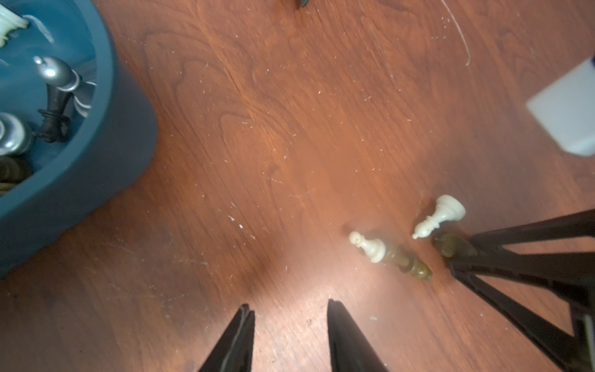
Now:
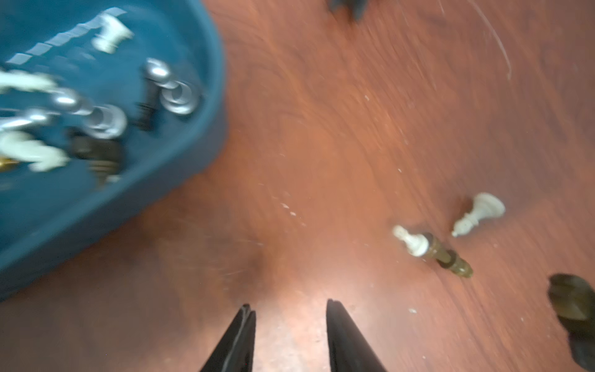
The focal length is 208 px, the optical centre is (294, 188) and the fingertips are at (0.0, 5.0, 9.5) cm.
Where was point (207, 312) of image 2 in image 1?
[147, 344]
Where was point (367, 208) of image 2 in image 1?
[322, 214]
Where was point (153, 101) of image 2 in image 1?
[59, 107]
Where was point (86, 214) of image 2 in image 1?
out of view
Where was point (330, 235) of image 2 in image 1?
[283, 247]
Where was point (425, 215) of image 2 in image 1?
[384, 217]
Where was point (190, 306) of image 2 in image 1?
[127, 339]
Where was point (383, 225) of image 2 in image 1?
[340, 231]
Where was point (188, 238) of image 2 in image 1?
[119, 264]
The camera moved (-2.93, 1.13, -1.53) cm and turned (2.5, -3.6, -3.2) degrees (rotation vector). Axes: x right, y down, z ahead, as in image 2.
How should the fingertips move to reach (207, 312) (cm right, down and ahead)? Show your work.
Same point in image 1: (147, 344)
Lens distortion: small
Without the rotation = (147, 344) rotated by (-2.5, 3.6, 3.2) degrees = (153, 343)
Parallax in x = 153 - 207 = -54 px
Pixels from centre = 153 - 294 = -141 px
Depth = (focal length × move right - pixels from centre × move ahead) / parallax = (208 × (-2.93) - (-141) × (-1.53)) / (-54) = (-609.44 - 215.73) / (-54) = -825.17 / (-54) = 15.3 cm
Right of the camera ≈ -6.3 cm
Down from the camera ≈ 8.5 cm
Offset = (right, down, depth) - fingertips = (-6.3, 8.5, 15.3) - (0.0, 5.0, 9.5) = (-6.3, 3.5, 5.8) cm
Would the fingertips close on that exact spot? no
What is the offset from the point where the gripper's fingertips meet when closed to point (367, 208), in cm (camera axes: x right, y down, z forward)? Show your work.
Same point in image 1: (322, 214)
Lens distortion: small
Without the rotation = (322, 214) rotated by (-2.5, 3.6, 3.2) degrees = (334, 226)
Parallax in x = 334 - 367 = -33 px
Pixels from centre = 334 - 294 = 40 px
Depth = (focal length × move right - pixels from centre × move ahead) / parallax = (208 × (-2.93) - 40 × (-1.53)) / (-33) = (-609.44 - (-61.2)) / (-33) = -548.24 / (-33) = 16.6 cm
Right of the camera = (x - centre x) × depth / focal length = (367 - 294) × 16.6 / 208 = 5.8 cm
Down from the camera = (y - centre y) × depth / focal length = (208 - 188) × 16.6 / 208 = 1.6 cm
Offset = (right, down, depth) - fingertips = (5.8, 1.6, 16.6) - (0.0, 5.0, 9.5) = (5.8, -3.4, 7.1) cm
Would the fingertips close on that exact spot? no
